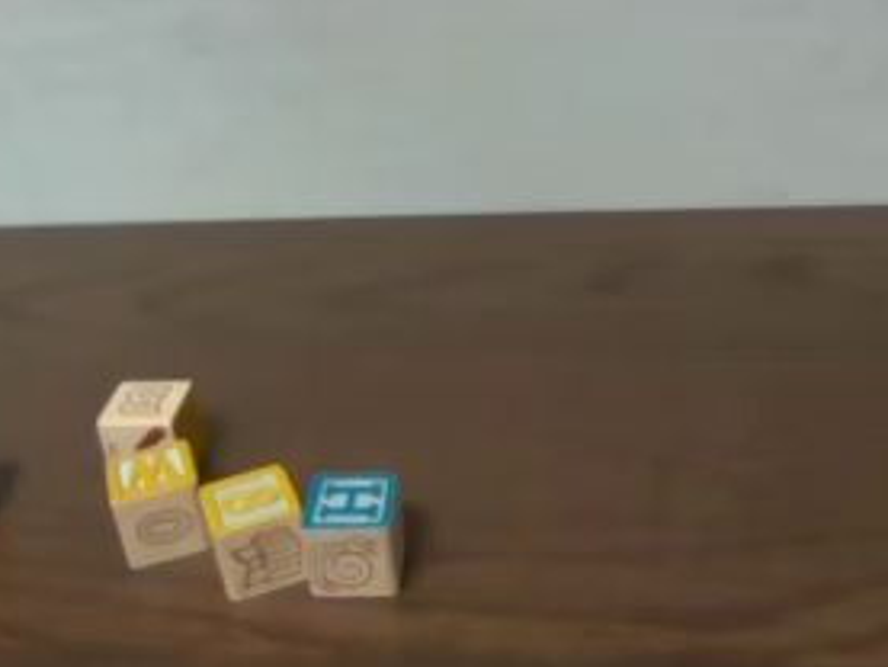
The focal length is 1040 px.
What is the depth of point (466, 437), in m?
0.422
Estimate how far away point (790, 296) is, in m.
0.503
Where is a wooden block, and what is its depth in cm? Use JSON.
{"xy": [248, 501], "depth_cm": 34.5}
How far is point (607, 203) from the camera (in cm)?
59.9
